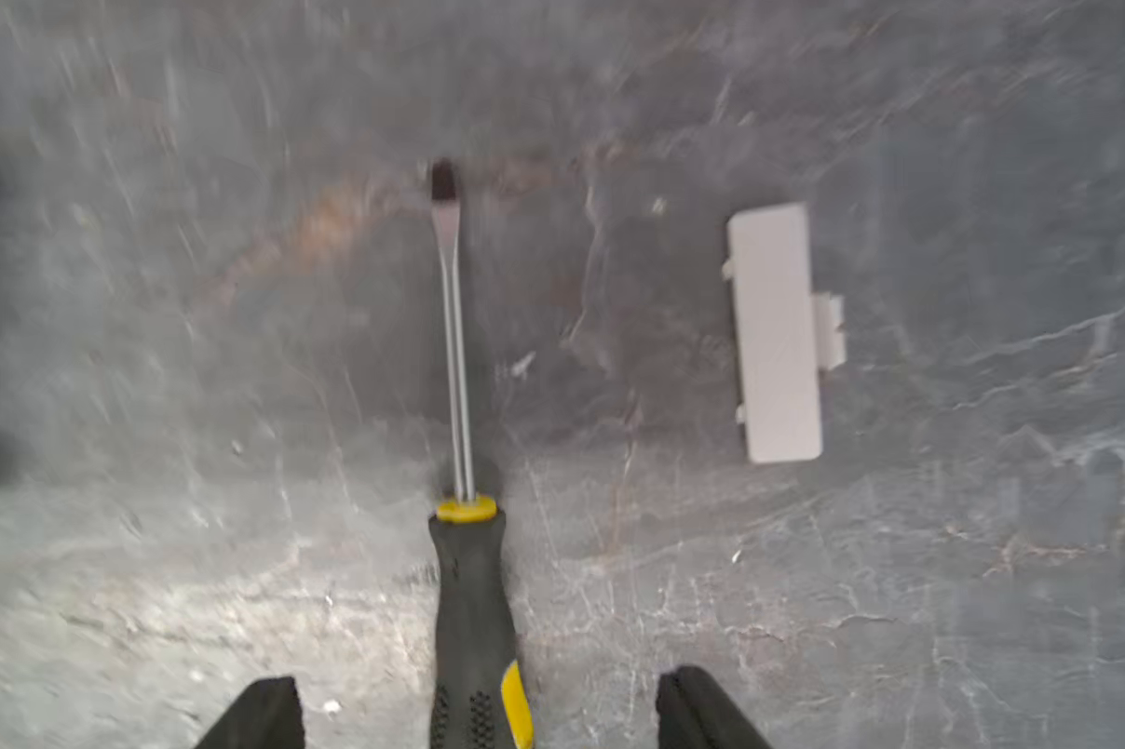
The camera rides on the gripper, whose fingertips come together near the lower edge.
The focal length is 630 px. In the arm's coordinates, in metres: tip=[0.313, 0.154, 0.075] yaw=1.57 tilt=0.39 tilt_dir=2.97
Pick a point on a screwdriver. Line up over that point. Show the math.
Screwdriver: pixel (481, 726)
Where the gripper would land: (467, 591)
Offset right in the picture ≈ 0.003 m
Offset up in the picture ≈ -0.027 m
Picture right, in the arm's axes = (cos(yaw), sin(yaw)) = (cos(1.57), sin(1.57)) = (0.001, 1.000)
Picture up, in the arm's axes = (-sin(yaw), cos(yaw)) = (-1.000, 0.001)
Move = offset right * picture right + offset up * picture up = 0.003 * (0.001, 1.000) + (-0.027) * (-1.000, 0.001) = (0.027, 0.003) m
Target = tip + move = (0.313, 0.154) + (0.027, 0.003) = (0.340, 0.157) m
Length of the move = sqrt(0.027^2 + 0.003^2) = 0.027 m
Already lined up (within 0.02 m)? 0.027 >= 0.02, so no
